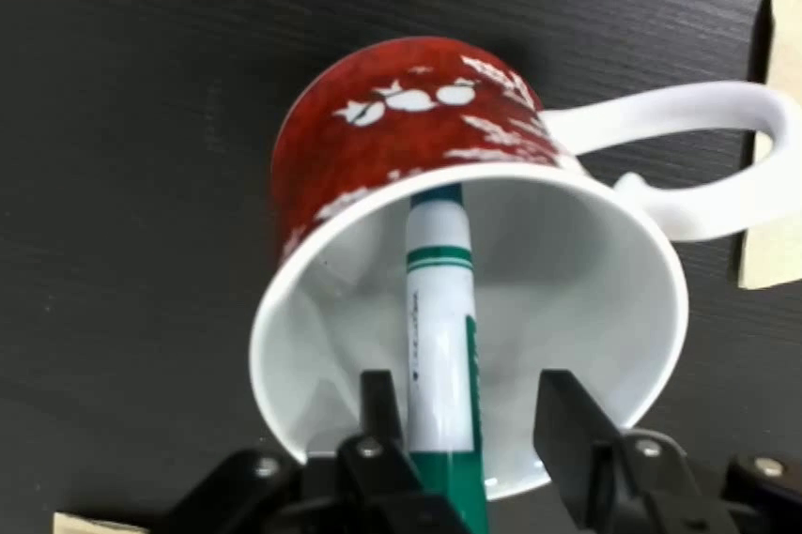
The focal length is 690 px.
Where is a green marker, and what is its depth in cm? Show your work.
Pixel: (439, 357)
Edges: (410, 373), (478, 369)
Size in pixels = √((478 - 410)² + (373 - 369)²) = 68 px
Actual size ≈ 1.7 cm
Distance from the camera = focal length × actual size / size in pixels = 690 × 1.7 / 68 = 17.2 cm
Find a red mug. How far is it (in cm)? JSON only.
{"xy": [405, 103], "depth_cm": 16.6}
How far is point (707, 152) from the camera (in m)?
0.226
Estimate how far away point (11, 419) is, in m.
0.281
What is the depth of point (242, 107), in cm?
20.9
